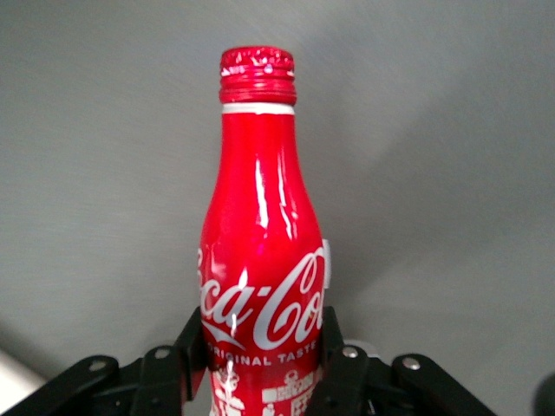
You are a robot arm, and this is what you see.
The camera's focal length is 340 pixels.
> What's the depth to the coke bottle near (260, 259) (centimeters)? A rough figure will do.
About 11 cm
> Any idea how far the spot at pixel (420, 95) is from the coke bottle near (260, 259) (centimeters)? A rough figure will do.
About 13 cm
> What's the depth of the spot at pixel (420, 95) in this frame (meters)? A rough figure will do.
About 0.17 m
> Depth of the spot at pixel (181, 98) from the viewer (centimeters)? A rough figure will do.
About 17 cm
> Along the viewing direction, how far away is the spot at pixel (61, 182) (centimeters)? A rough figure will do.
About 17 cm
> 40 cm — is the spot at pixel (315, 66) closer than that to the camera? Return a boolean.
True
